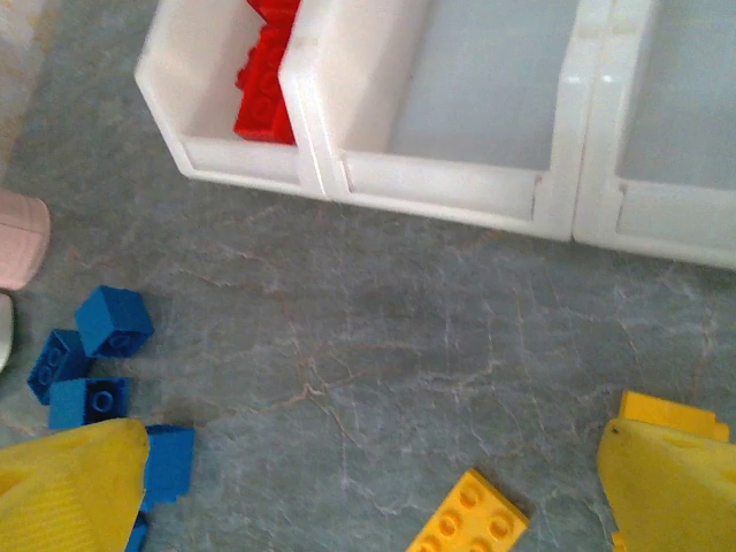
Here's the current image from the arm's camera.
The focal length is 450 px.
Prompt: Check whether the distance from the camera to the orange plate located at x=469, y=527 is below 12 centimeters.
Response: no

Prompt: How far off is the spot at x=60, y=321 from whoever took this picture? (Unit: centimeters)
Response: 37.8 centimeters

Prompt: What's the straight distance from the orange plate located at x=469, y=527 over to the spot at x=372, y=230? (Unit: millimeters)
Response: 155 millimeters

